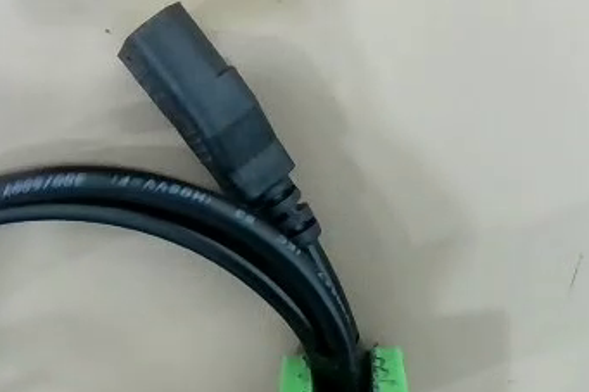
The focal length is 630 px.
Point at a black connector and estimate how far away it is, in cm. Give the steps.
Position in the image: (201, 94)
Opposite edges: (144, 22), (315, 238)
Size in pixels = √((315 - 144)² + (238 - 22)²) = 275 px
Real size ≈ 6.0 cm
Depth = focal length · real size / size in pixels = 630 · 6.0 / 275 = 13.7 cm
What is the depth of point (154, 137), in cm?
14.5
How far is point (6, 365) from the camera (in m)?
0.151
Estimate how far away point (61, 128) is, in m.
0.142
